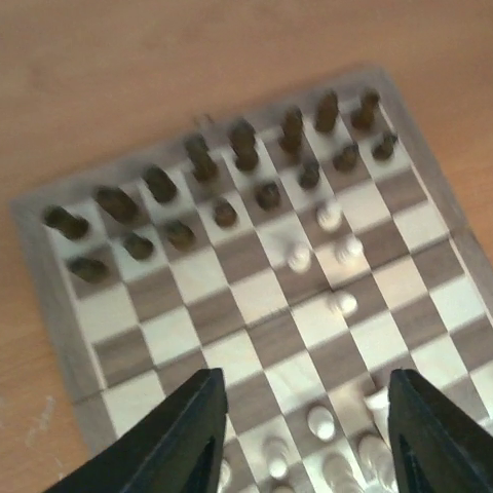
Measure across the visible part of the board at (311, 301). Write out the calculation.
Actual size ≈ 28.6 cm
Opposite edges: (66, 388), (478, 243)
Size in pixels = √((478 - 66)² + (388 - 243)²) = 437 px
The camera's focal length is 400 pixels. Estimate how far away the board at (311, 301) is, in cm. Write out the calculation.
Distance = focal length × actual size / size in pixels = 400 × 28.6 / 437 = 26.2 cm
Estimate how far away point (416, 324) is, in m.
0.269
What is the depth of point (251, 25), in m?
0.334
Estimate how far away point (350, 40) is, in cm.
33.9
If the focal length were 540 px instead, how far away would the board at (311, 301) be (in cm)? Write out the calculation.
Distance = focal length × actual size / size in pixels = 540 × 28.6 / 437 = 35.3 cm
